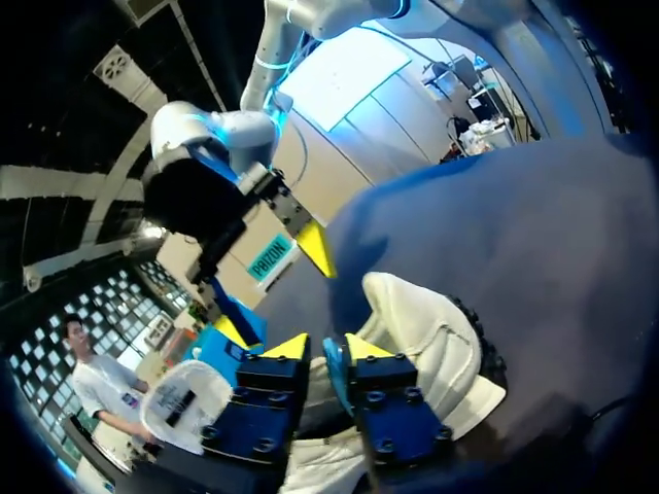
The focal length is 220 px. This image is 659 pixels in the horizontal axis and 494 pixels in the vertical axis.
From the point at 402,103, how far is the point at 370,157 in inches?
34.28

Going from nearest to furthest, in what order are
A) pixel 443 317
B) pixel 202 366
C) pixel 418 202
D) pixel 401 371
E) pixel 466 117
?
pixel 401 371, pixel 443 317, pixel 202 366, pixel 418 202, pixel 466 117

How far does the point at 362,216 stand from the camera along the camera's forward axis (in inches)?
26.03

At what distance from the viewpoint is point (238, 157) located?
11.56 inches

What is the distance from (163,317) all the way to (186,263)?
1.443 metres

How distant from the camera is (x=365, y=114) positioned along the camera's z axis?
195.5 centimetres

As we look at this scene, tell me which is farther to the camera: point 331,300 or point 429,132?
point 429,132

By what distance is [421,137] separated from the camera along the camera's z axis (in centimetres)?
215.0

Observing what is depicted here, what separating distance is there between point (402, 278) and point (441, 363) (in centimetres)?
21.8

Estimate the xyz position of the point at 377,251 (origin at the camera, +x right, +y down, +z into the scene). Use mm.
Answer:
(97, -1, 419)

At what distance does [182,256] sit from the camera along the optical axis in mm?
2109

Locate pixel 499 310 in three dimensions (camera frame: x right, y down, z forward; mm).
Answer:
(151, 51, 142)

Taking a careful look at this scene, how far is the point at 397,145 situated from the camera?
2.115 meters

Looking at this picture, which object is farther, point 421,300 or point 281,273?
point 281,273

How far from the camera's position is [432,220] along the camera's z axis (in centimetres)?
33.3

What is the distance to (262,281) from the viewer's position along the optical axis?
1748 mm

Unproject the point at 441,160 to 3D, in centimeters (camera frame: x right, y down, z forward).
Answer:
(141.3, -114.5, 227.8)

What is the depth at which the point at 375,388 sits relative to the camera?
69mm

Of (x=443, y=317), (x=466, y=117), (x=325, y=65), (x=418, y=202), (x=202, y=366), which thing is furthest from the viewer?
(x=466, y=117)

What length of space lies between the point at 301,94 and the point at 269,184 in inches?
78.33

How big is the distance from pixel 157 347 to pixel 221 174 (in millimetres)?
3768

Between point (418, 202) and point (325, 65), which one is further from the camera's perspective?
point (325, 65)

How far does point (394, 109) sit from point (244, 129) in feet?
7.909
